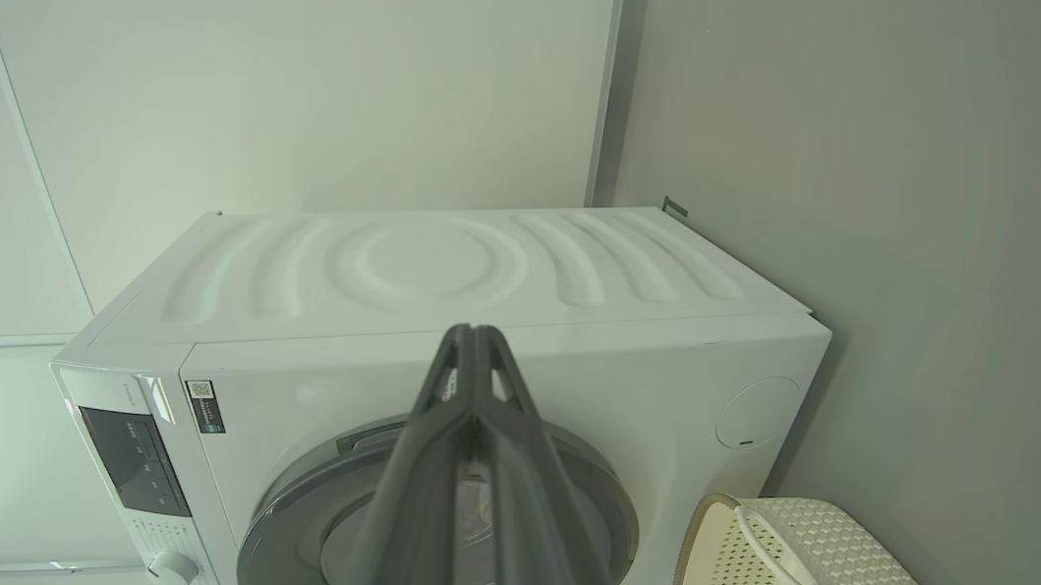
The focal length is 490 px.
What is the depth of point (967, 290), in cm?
37.3
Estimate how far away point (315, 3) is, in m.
0.81
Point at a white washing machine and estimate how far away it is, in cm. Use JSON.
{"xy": [241, 376], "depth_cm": 41.1}
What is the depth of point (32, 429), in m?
1.11
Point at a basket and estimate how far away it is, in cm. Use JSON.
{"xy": [791, 584], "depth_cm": 41.0}
